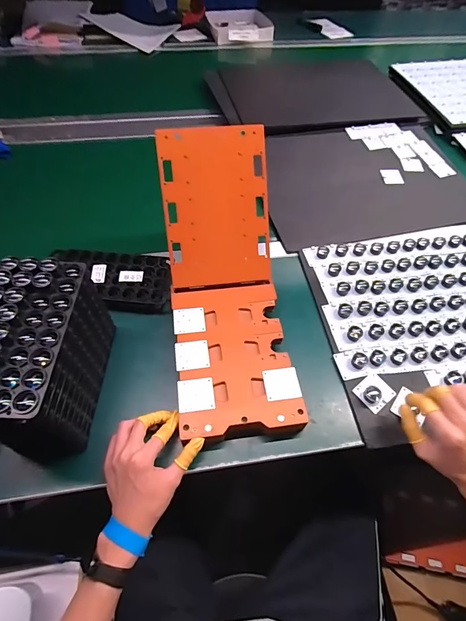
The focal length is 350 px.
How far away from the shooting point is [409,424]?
44.2 centimetres

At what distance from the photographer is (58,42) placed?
1060 mm

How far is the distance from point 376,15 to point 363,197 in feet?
5.99

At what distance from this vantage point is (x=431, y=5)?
6.163 ft

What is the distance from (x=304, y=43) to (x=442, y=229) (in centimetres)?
85.9

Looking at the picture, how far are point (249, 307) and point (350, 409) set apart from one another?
21.2 cm

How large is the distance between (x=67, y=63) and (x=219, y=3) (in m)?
1.24

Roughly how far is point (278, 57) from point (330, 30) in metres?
0.22

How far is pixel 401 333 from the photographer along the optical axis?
1.818ft

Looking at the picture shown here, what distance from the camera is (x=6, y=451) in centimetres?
45.1

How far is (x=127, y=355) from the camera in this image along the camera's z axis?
0.53 meters

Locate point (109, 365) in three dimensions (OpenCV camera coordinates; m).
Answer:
(-0.187, 0.084, 0.527)

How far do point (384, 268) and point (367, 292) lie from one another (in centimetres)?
6.9

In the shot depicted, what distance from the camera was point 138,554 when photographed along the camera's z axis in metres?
0.40

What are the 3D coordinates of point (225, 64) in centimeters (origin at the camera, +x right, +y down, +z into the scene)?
(-2.5, -84.3, 119.4)

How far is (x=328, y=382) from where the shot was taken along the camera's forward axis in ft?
1.71

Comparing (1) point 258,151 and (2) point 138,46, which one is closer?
(1) point 258,151

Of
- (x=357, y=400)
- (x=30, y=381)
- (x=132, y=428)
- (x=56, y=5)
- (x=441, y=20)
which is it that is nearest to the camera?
(x=30, y=381)

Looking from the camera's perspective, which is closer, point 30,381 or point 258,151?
point 30,381

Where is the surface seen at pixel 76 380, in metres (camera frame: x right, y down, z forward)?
(-0.192, 0.086, 0.425)

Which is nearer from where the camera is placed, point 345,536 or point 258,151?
point 258,151

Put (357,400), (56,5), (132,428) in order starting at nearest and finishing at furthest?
1. (132,428)
2. (357,400)
3. (56,5)

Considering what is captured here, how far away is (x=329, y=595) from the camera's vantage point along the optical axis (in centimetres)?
52.5
